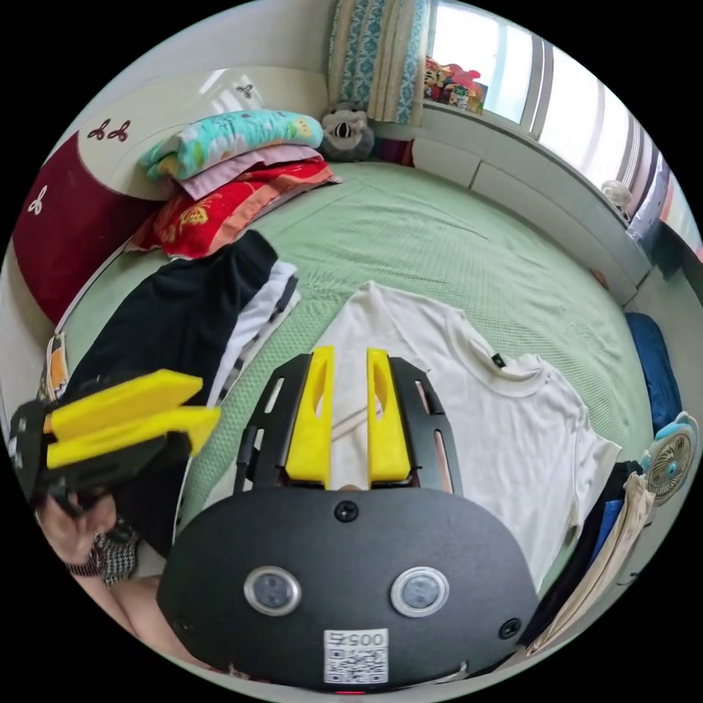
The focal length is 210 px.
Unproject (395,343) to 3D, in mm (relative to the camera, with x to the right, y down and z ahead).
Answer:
(59, -18, 294)

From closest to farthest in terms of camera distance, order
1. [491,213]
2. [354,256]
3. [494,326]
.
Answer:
[494,326]
[354,256]
[491,213]

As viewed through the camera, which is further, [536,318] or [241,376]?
[536,318]

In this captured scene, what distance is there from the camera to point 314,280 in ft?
1.15

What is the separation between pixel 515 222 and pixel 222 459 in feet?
4.67

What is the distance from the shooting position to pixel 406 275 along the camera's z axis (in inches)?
14.55

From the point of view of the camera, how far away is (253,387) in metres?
0.25

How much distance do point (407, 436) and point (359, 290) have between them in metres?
0.30

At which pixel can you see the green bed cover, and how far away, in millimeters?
[439, 234], 490 millimeters

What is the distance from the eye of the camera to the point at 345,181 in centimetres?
68.6

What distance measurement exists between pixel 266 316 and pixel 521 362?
40.1 centimetres

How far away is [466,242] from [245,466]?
0.67 metres

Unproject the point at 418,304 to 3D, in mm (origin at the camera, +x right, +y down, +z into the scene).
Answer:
(107, -87, 332)

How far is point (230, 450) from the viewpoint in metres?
0.21

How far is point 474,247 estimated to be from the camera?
483 millimetres

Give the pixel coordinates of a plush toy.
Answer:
(343, 132)

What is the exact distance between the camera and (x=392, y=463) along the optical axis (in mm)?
63

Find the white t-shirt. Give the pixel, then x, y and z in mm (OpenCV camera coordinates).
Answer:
(498, 439), at (203, 118, 236)

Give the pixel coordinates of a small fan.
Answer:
[671, 458]

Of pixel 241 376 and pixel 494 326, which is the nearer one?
pixel 241 376

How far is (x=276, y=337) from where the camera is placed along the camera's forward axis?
0.935 feet
